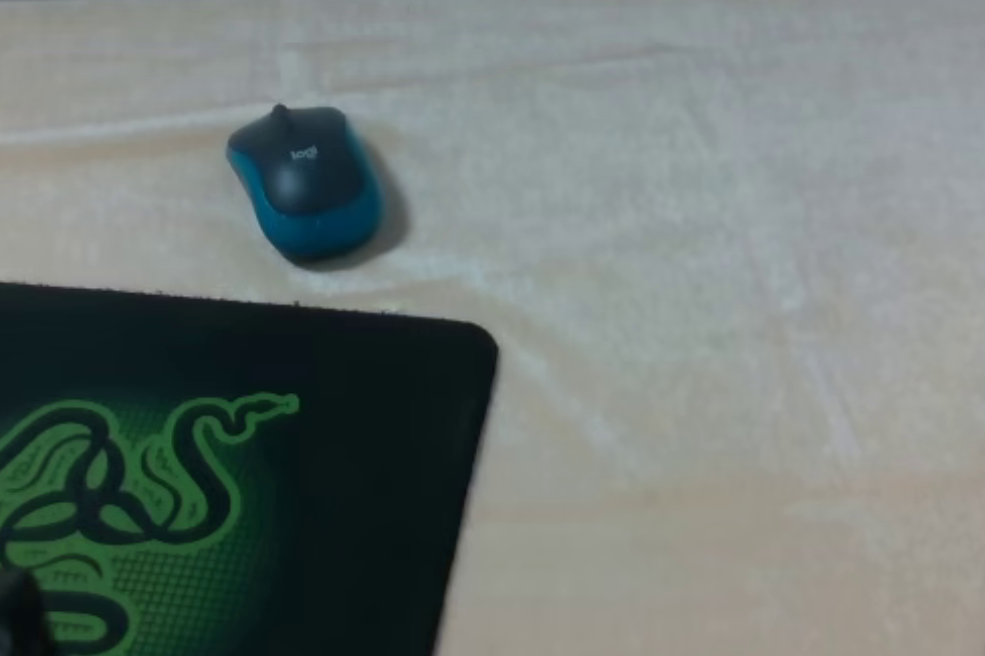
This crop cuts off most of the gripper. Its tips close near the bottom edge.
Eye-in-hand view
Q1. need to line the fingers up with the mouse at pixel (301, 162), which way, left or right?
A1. Left

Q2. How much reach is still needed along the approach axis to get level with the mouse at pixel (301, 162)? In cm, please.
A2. Approx. 40.2 cm

